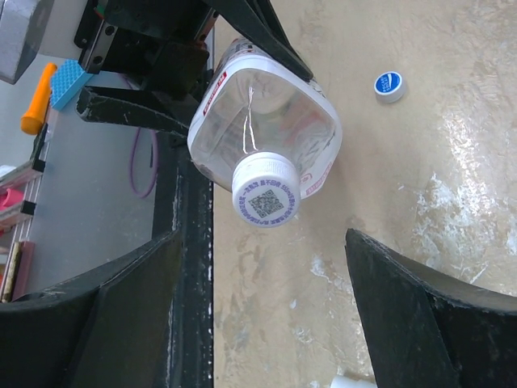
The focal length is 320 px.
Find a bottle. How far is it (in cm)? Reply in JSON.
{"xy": [266, 113], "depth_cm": 15.9}
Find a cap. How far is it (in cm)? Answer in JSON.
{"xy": [266, 191], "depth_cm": 13.2}
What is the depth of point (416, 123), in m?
0.323
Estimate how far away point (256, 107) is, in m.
0.157
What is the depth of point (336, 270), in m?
0.321
